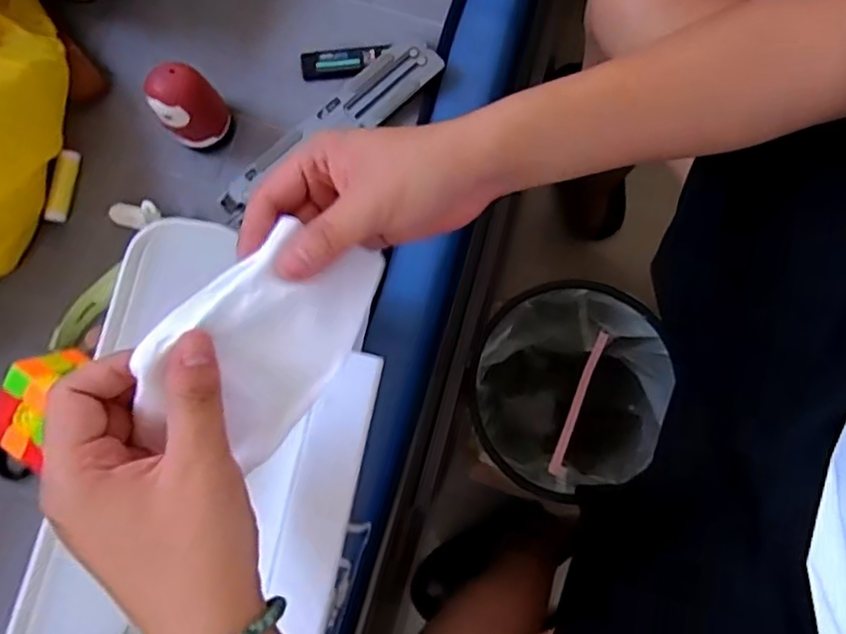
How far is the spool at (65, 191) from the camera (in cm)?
52.0
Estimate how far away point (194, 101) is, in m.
0.48
